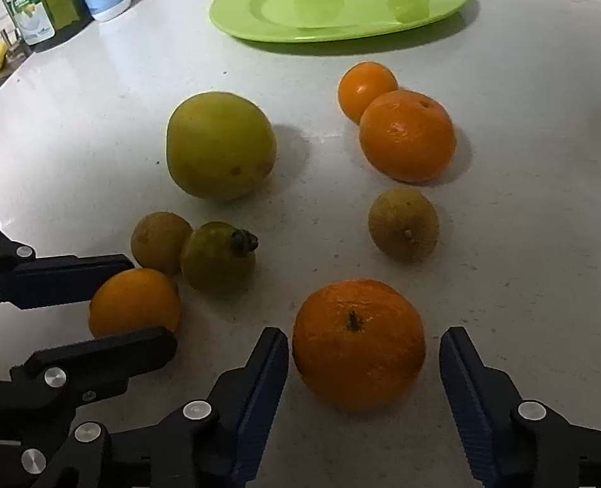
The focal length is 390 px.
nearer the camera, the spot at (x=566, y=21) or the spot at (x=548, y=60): The spot at (x=548, y=60)
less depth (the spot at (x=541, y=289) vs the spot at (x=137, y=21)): The spot at (x=541, y=289)
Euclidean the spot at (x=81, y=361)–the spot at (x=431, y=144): 15 centimeters
